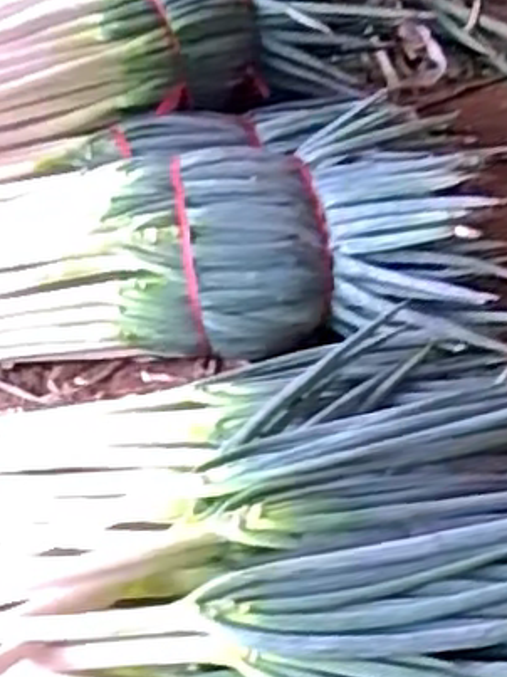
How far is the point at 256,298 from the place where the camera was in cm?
138.3

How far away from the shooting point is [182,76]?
172.2cm

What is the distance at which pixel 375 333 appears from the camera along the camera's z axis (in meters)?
1.362

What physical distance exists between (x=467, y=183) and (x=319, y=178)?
0.205 meters

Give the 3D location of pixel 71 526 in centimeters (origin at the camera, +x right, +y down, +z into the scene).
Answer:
(-19.1, 19.7, 111.2)

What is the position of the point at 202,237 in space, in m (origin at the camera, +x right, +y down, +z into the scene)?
(-0.065, -0.126, 1.360)

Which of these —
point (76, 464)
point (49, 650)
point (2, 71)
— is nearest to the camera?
point (49, 650)

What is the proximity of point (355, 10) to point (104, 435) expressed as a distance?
901 millimetres

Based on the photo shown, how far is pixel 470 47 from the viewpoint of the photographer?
2.735 m

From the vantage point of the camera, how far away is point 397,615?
0.937m

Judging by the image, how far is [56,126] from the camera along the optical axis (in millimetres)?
1680

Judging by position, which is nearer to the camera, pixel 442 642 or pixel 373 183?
pixel 442 642

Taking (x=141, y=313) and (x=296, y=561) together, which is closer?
(x=296, y=561)

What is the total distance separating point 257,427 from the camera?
4.034 feet

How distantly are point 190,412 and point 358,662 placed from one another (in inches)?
16.55

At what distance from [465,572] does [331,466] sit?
162 mm

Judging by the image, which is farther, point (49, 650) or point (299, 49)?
point (299, 49)

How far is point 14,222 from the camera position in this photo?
4.858 ft

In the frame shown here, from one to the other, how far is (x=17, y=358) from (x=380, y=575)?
2.090ft

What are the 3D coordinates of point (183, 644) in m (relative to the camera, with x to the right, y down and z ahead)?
(-0.060, 0.265, 0.924)

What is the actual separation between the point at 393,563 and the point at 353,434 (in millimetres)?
166

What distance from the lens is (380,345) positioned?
1363 mm

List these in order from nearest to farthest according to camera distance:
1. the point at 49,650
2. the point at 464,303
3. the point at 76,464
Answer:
1. the point at 49,650
2. the point at 76,464
3. the point at 464,303
